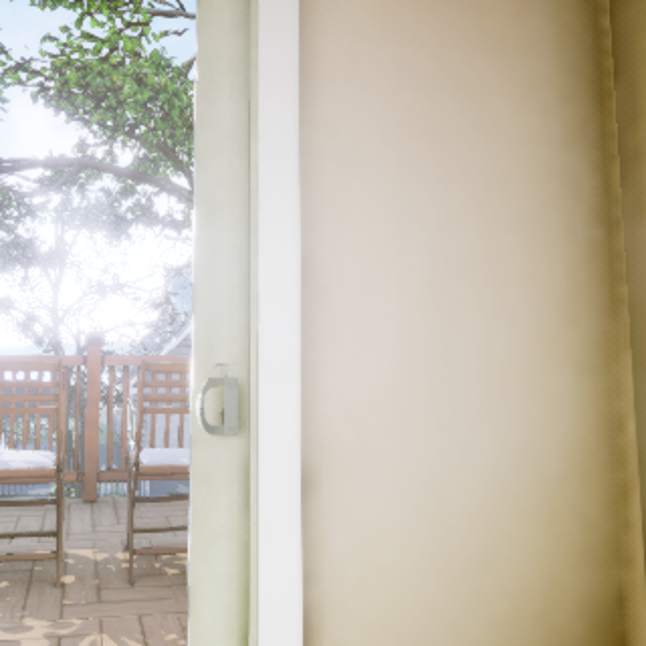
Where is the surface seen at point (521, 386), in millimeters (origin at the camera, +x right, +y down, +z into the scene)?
(467, 148, 1728)

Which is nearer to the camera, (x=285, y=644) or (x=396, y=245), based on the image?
(x=285, y=644)

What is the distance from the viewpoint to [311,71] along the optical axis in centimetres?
156

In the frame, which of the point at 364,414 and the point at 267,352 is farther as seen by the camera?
the point at 364,414

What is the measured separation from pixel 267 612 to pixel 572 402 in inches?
35.9

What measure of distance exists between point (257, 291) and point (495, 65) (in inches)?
35.0

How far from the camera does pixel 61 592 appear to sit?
256cm

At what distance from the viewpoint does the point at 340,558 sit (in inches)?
60.5

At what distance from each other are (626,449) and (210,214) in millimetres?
1207

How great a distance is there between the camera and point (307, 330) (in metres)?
1.53

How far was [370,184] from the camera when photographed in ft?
5.27

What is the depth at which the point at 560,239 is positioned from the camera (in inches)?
70.5

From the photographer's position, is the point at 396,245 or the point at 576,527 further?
the point at 576,527

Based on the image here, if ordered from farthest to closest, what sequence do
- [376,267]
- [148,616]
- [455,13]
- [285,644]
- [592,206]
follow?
1. [148,616]
2. [592,206]
3. [455,13]
4. [376,267]
5. [285,644]

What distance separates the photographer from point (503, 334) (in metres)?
1.72

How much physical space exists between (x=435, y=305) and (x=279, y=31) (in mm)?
761

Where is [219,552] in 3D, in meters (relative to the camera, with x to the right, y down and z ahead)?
(-0.24, 0.49, 1.43)

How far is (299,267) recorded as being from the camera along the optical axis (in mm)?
1497

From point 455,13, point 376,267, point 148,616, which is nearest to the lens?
point 376,267

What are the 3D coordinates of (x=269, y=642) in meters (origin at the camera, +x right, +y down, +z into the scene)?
(-0.13, 0.68, 1.44)

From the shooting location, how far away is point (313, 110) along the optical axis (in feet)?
5.12

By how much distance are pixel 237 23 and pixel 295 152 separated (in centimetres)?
35

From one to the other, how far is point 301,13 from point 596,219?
3.06 ft
